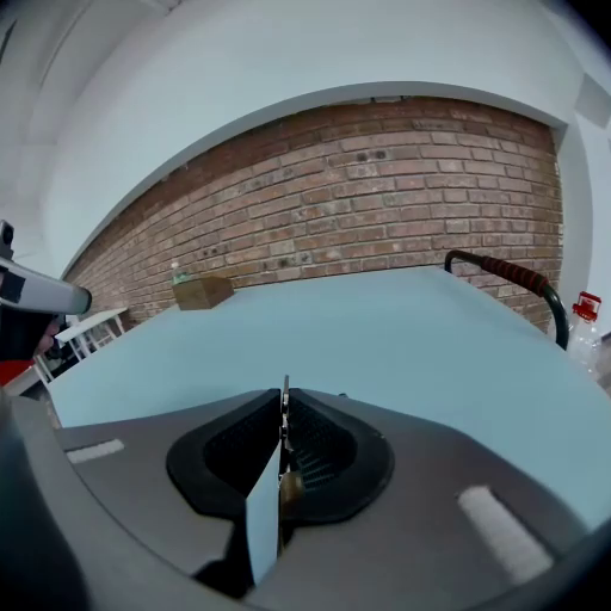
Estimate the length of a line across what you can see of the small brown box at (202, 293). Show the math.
Physical size ≈ 24.4 cm
Opposite edges: (175, 300), (232, 286)
Size in pixels = √((232 - 175)² + (300 - 286)²) = 59 px
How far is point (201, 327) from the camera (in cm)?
50.0
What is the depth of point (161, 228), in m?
0.87
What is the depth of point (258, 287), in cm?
79.3
